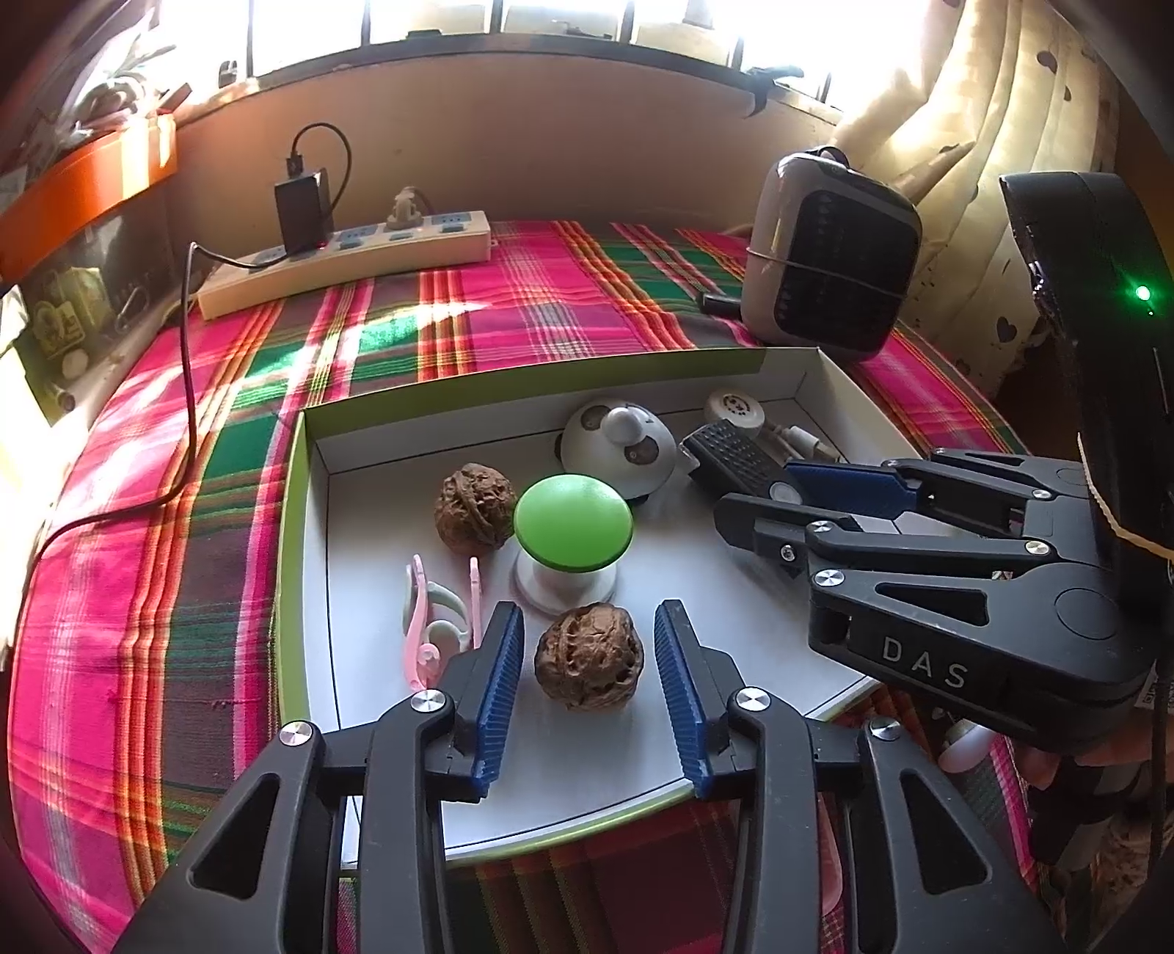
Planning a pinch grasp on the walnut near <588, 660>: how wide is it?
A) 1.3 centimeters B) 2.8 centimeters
B)
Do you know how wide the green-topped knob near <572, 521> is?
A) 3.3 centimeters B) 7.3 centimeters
A)
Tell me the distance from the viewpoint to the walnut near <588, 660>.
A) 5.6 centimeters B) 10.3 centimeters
B)
